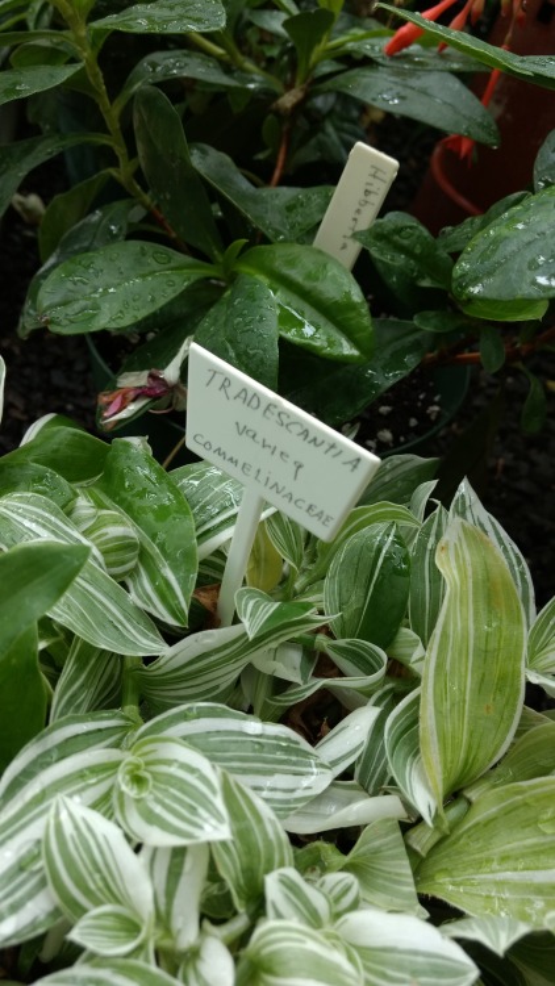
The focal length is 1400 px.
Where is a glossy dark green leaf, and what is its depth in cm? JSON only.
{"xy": [418, 99], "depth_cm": 60.1}
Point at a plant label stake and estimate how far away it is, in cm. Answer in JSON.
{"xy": [270, 459], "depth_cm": 41.7}
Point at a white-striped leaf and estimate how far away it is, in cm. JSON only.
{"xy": [472, 664], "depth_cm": 44.3}
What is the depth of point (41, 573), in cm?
39.7
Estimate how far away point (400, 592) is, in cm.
47.3
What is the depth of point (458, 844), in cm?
43.5
